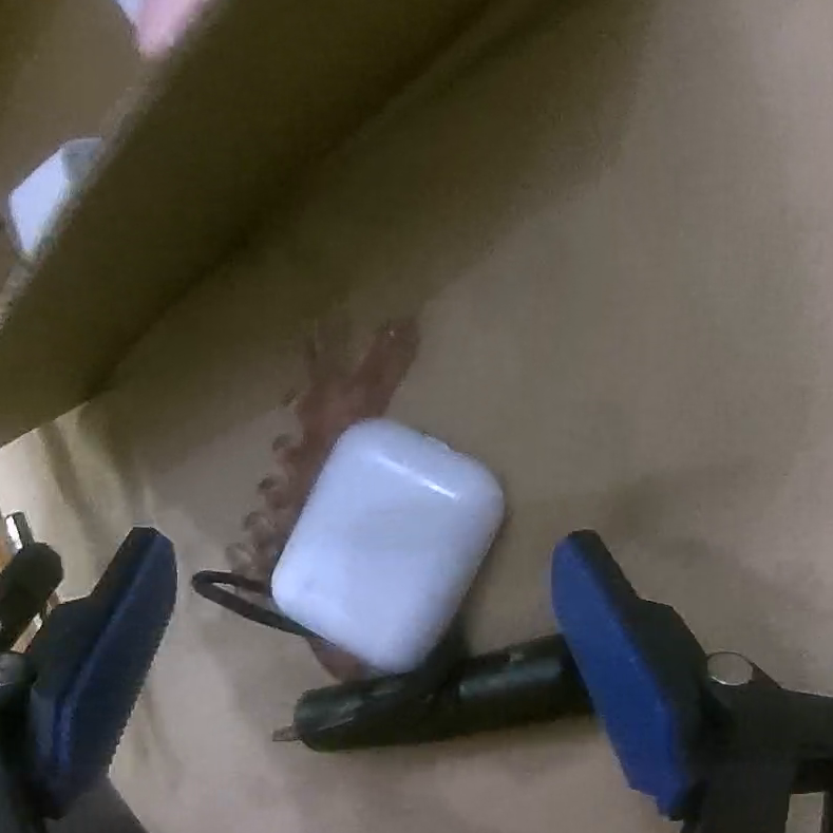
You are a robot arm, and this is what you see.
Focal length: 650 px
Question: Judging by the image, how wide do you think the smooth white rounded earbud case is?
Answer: ~0.040 m

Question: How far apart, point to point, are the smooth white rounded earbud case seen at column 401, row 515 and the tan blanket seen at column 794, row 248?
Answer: ~0.093 m

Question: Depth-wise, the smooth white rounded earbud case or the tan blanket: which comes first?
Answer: the tan blanket

